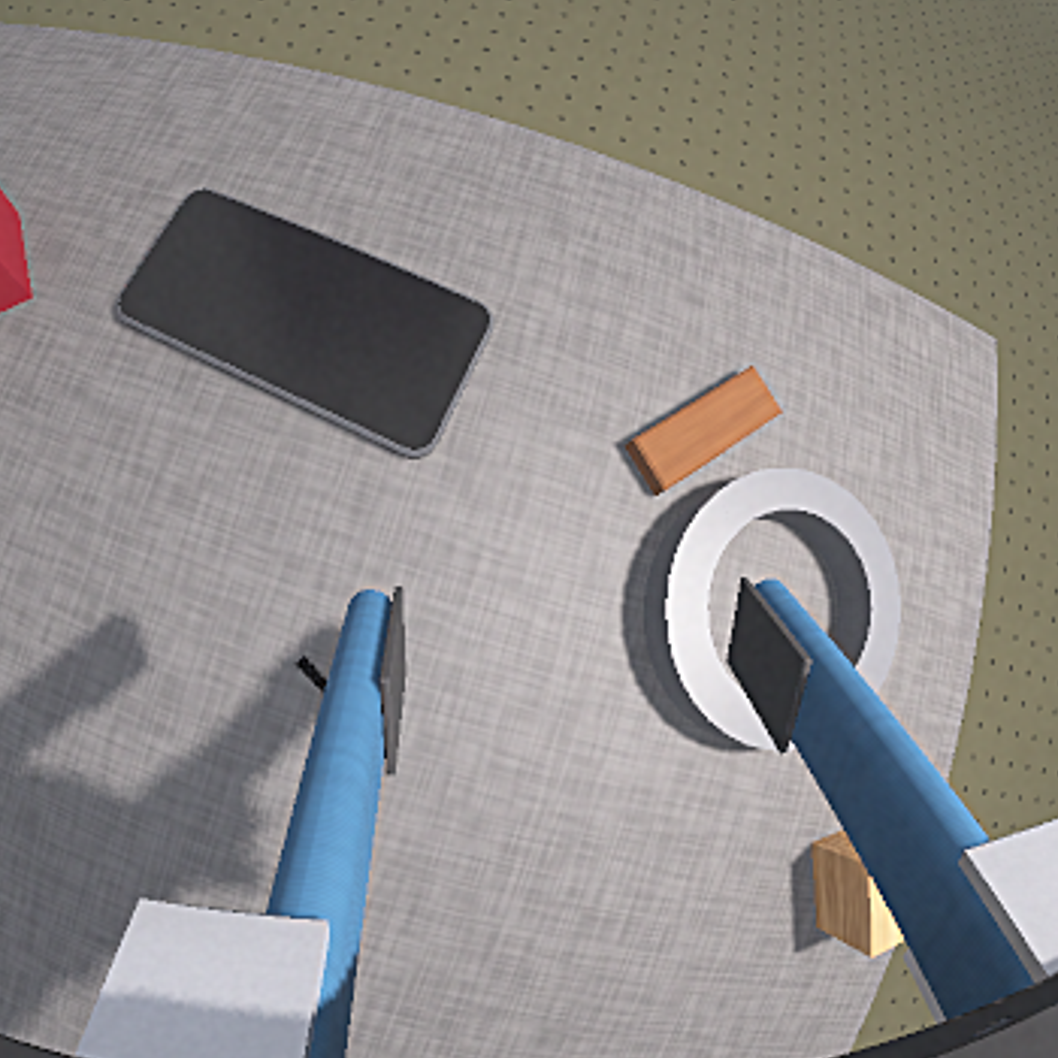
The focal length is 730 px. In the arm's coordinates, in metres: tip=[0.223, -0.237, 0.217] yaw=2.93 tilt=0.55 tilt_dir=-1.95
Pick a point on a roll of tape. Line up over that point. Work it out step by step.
Roll of tape: at (690, 572)
Spot straight below the gripper: (472, 633)
Gap right in the image ≈ 0.076 m
Gap up in the image ≈ 0.019 m
Image right, in the arm's axes = (cos(yaw), sin(yaw)) = (cos(2.93), sin(2.93)) = (-0.978, 0.210)
Image up, in the arm's axes = (-sin(yaw), cos(yaw)) = (-0.210, -0.978)
Move = gap right · image right + gap up · image up = 0.076 · (-0.978, 0.210) + 0.019 · (-0.210, -0.978) = (-0.078, -0.003) m
Target = tip + move = (0.223, -0.237) + (-0.078, -0.003) = (0.145, -0.240) m
Distance to move = √((-0.078)² + (-0.003)²) = 0.078 m
Lined up already (within 0.02 m)? 0.078 ≥ 0.02, so no
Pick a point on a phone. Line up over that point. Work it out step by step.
Phone: at (309, 318)
Spot straight below the gripper: (472, 633)
Gap right in the image ≈ -0.063 m
Gap up in the image ≈ 0.119 m
Image right, in the arm's axes = (cos(yaw), sin(yaw)) = (cos(2.93), sin(2.93)) = (-0.978, 0.210)
Image up, in the arm's axes = (-sin(yaw), cos(yaw)) = (-0.210, -0.978)
Move = gap right · image right + gap up · image up = -0.063 · (-0.978, 0.210) + 0.119 · (-0.210, -0.978) = (0.037, -0.130) m
Target = tip + move = (0.223, -0.237) + (0.037, -0.130) = (0.260, -0.367) m
Distance to move = √(0.037² + (-0.130)²) = 0.135 m
Lined up already (within 0.02 m)? 0.135 ≥ 0.02, so no
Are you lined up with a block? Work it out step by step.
Block: at (702, 430)
Spot straight below the gripper: (472, 633)
Gap right in the image ≈ 0.091 m
Gap up in the image ≈ 0.076 m
Image right, in the arm's axes = (cos(yaw), sin(yaw)) = (cos(2.93), sin(2.93)) = (-0.978, 0.210)
Image up, in the arm's axes = (-sin(yaw), cos(yaw)) = (-0.210, -0.978)
Move = gap right · image right + gap up · image up = 0.091 · (-0.978, 0.210) + 0.076 · (-0.210, -0.978) = (-0.105, -0.055) m
Target = tip + move = (0.223, -0.237) + (-0.105, -0.055) = (0.118, -0.292) m
Distance to move = √((-0.105)² + (-0.055)²) = 0.119 m
Lined up (within 0.02 m)? 0.119 ≥ 0.02, so no
